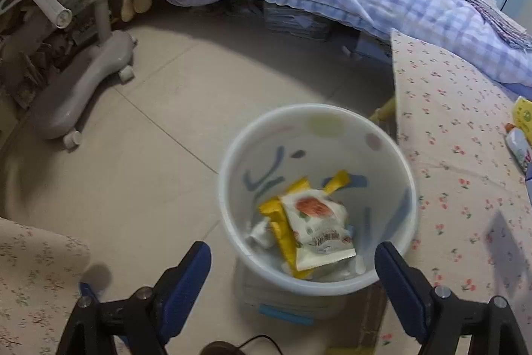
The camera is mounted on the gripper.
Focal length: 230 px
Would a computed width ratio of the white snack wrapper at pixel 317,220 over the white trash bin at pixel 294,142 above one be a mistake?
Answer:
yes
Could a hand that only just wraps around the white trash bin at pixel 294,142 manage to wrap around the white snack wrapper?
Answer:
yes
